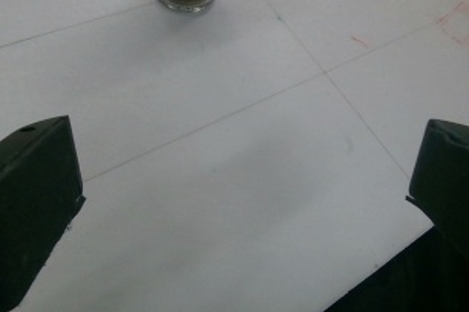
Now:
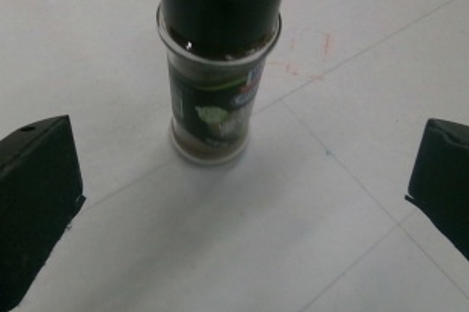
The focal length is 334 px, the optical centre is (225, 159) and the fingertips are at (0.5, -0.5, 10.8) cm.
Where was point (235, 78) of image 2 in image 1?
out of view
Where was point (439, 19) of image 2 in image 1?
out of view
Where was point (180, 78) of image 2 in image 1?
out of view
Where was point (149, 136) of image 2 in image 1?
out of view
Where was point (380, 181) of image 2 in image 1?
[317, 43]
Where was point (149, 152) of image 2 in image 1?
out of view
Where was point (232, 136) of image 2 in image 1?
out of view
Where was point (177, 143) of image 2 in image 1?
out of view
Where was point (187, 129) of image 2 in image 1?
out of view
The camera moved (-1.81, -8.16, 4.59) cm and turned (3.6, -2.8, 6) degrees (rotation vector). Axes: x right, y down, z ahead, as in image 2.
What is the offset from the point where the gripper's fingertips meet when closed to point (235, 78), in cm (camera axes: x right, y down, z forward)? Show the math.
Same point in image 1: out of view, so can't triangulate
Estimated depth: about 11.5 cm
Right of the camera = (x - centre x) * depth / focal length = (235 - 225) * 11.5 / 334 = 0.3 cm
Down from the camera = (y - centre y) * depth / focal length = (78 - 159) * 11.5 / 334 = -2.8 cm
Offset = (right, down, depth) - fingertips = (0.3, -2.8, 11.5) - (0.5, -0.5, 10.8) = (-0.2, -2.3, 0.7) cm
Between the fingers? no
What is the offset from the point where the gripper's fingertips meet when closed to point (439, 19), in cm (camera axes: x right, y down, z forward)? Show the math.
Same point in image 1: out of view, so can't triangulate
Estimated depth: about 24.1 cm
Right of the camera: about 15.6 cm
Down from the camera: about -10.3 cm
Offset = (right, down, depth) - fingertips = (15.6, -10.3, 24.1) - (0.5, -0.5, 10.8) = (15.1, -9.8, 13.3) cm
Between the fingers? no
